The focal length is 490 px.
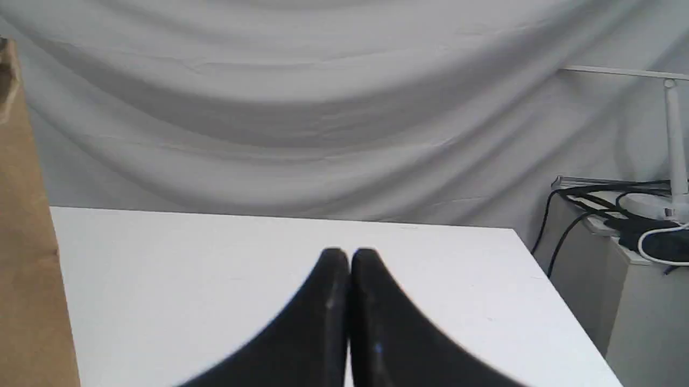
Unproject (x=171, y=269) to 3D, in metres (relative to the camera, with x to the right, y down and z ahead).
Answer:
(-0.203, 0.118, 0.562)

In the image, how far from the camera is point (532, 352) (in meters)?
0.462

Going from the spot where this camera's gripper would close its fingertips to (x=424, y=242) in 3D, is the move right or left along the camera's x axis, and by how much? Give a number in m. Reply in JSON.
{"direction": "right", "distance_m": 0.101}

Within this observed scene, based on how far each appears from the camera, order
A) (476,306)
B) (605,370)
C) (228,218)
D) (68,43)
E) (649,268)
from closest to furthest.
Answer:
(605,370), (476,306), (228,218), (649,268), (68,43)

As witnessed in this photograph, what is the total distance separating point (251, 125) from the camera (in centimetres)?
124.5

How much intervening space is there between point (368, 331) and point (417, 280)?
0.504 m

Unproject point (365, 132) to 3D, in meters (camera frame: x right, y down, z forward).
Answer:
(0.041, -0.087, 1.272)

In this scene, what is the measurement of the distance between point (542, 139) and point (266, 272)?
100.6 centimetres

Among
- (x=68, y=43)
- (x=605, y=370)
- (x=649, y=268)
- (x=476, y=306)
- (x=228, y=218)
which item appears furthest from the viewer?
(x=68, y=43)

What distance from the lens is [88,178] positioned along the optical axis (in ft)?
4.366

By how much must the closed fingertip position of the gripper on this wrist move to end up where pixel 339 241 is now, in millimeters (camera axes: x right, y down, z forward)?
(-13, 70, 525)

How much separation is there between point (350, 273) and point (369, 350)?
0.092 feet

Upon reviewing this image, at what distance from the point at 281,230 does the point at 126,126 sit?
0.800 meters

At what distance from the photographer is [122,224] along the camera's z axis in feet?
2.160

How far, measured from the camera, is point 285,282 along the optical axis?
546 millimetres

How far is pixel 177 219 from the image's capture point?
0.684 m

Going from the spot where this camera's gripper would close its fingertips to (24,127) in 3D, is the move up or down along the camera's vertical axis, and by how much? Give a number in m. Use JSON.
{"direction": "up", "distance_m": 0.050}

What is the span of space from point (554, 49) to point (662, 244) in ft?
1.715

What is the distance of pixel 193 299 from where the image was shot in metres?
0.511

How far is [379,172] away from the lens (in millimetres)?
1320

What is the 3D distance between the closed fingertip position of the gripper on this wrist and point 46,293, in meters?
0.247

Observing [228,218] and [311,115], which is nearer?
[228,218]

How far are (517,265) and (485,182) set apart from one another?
767mm

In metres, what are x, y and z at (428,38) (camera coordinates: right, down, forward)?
(0.194, -0.312, 1.197)

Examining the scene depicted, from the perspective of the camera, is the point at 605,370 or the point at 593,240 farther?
the point at 593,240

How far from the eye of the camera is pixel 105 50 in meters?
1.197

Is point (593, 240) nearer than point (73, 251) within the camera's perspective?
No
